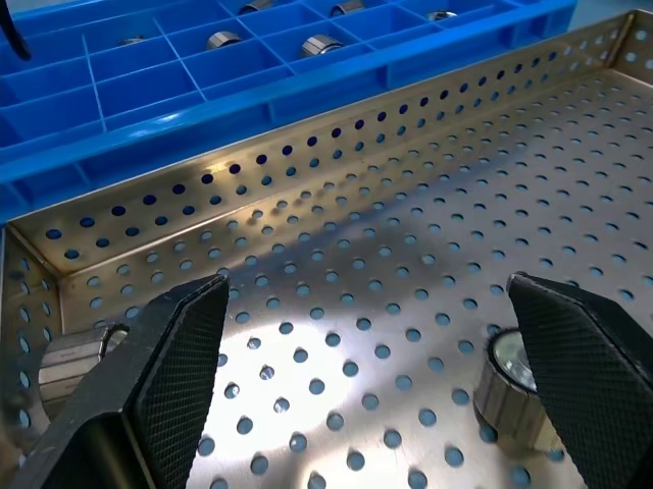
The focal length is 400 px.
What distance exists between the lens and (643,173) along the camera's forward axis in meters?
0.23

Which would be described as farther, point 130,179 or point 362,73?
point 362,73

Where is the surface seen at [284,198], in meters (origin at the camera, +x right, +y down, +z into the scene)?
(-0.021, -0.028, 0.238)

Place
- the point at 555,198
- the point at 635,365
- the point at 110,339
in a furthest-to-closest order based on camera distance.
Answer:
the point at 555,198 → the point at 110,339 → the point at 635,365

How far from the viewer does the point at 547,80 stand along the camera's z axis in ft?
0.96

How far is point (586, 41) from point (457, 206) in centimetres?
18.1

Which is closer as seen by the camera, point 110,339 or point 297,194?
point 110,339

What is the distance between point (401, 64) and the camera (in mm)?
229

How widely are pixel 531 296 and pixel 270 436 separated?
0.10m

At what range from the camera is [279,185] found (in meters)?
0.24

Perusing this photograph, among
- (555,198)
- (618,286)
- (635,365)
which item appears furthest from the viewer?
(555,198)

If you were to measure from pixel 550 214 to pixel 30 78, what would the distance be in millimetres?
355

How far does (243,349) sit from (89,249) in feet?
0.33

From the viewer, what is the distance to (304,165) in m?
0.24

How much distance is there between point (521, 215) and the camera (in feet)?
0.71

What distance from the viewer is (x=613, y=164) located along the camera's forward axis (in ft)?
0.78

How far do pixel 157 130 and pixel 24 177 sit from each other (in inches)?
2.47

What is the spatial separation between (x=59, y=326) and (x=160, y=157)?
0.306 feet

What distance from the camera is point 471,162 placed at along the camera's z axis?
0.811 ft

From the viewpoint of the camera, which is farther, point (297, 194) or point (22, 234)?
point (297, 194)

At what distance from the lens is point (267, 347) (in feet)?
0.57

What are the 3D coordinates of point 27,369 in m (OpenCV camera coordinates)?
(-0.110, 0.047, 0.150)

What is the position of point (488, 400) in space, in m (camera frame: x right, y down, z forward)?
(0.057, 0.053, 0.136)
